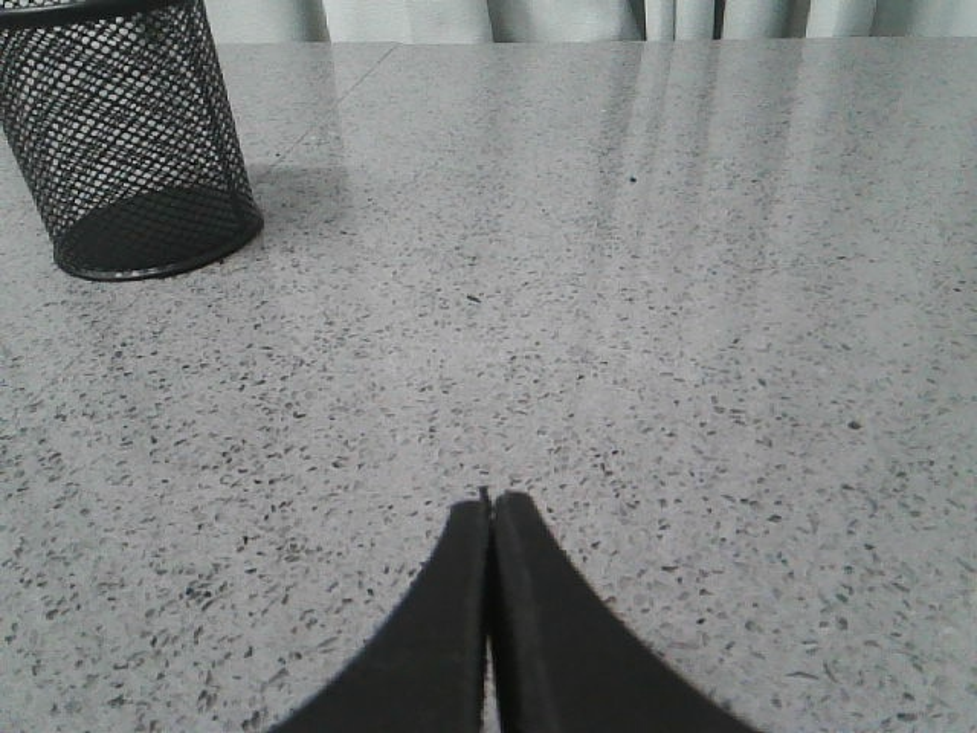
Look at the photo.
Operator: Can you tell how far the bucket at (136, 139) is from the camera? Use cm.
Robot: Its depth is about 26.2 cm.
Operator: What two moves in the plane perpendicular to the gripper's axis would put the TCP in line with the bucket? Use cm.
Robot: You'd go 12.3 cm left and 4.7 cm up.
